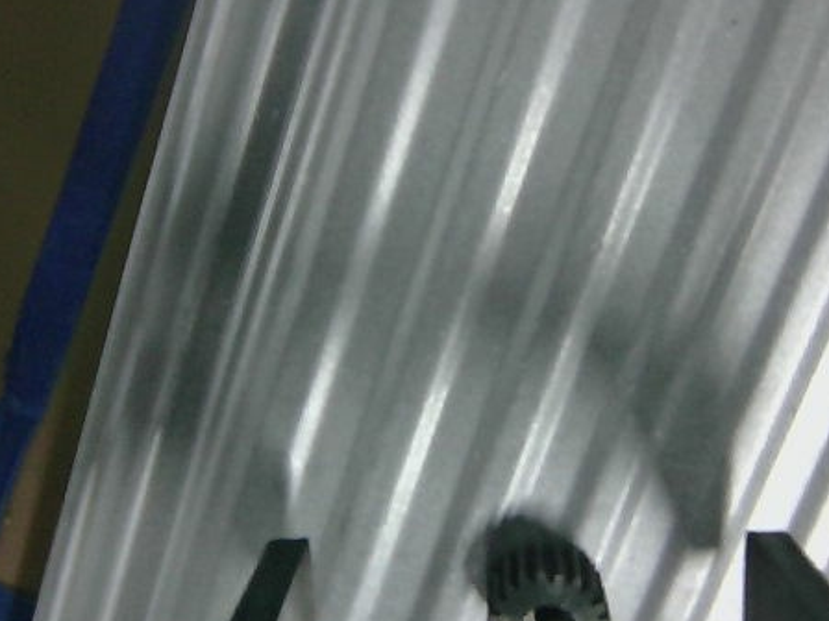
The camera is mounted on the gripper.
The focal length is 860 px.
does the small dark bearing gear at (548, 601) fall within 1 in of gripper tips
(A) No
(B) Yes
B
